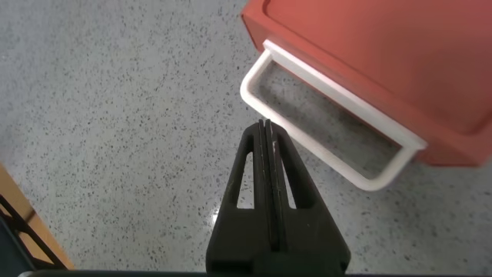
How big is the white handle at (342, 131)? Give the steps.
Actual size ≈ 14.8 cm
Edges: (249, 71), (401, 170)
Size in the image = √((401 - 249)² + (170 - 71)²) = 181 px
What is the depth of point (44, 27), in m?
0.364
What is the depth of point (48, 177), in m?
0.333
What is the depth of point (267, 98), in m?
0.267
